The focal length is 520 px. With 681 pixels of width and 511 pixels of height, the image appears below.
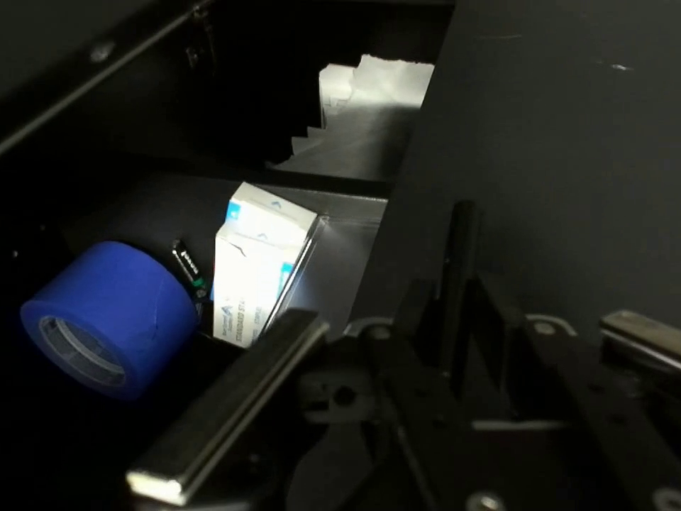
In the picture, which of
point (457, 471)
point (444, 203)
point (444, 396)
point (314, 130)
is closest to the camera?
point (457, 471)

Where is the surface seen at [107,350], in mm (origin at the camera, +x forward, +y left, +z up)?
(456, 199, -82)

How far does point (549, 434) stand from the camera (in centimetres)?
9.2

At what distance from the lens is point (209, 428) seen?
9.2 centimetres

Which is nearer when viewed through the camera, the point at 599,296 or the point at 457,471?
the point at 457,471

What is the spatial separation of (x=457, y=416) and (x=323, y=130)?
0.673 meters

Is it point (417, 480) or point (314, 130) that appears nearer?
point (417, 480)

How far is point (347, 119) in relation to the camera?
71.4cm

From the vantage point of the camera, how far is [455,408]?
91 millimetres

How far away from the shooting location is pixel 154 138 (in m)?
0.592

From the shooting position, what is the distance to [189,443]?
8.8 centimetres

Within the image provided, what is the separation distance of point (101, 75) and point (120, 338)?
0.269 meters

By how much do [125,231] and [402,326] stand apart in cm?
35.9

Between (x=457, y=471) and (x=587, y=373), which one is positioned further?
(x=587, y=373)

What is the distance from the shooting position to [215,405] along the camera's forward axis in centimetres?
9.8

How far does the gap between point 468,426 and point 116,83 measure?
55.7cm

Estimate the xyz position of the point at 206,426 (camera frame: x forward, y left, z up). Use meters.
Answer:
(0.093, 0.024, -0.030)

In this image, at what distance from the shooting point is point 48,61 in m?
0.460

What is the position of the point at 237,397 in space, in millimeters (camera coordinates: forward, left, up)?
(100, 20, -27)

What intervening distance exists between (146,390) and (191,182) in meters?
0.218

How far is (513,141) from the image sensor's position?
0.299 meters

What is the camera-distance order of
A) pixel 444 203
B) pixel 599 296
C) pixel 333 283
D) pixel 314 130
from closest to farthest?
pixel 599 296, pixel 444 203, pixel 333 283, pixel 314 130

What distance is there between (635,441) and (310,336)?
6.8cm
